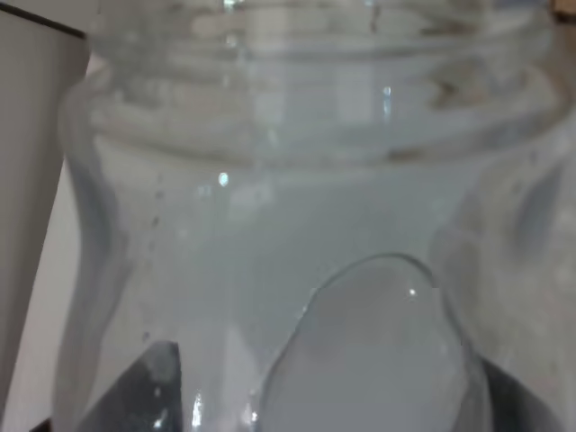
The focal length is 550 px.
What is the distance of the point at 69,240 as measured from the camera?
284 millimetres

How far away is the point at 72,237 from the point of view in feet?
0.926

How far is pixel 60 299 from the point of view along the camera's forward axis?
0.285 m

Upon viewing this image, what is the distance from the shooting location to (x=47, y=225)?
0.294 m

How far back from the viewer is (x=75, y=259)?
28.0cm
